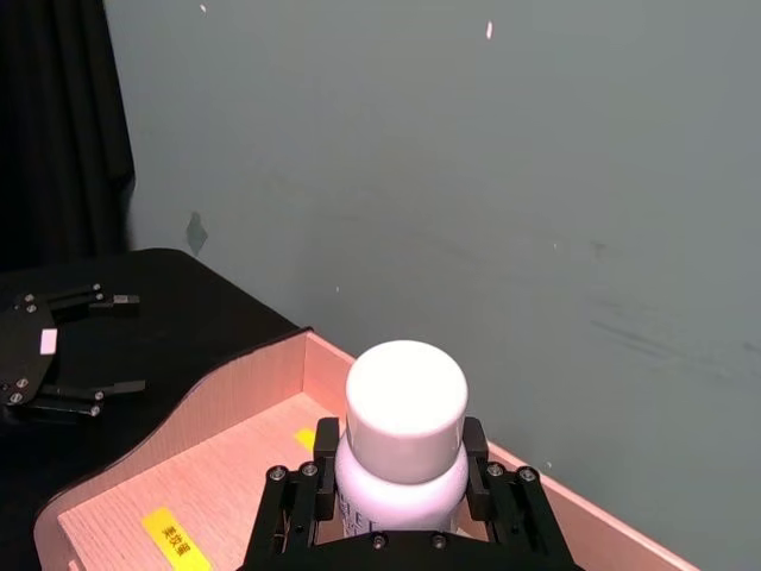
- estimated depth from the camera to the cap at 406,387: 12.9cm.
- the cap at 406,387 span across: 3.1cm.
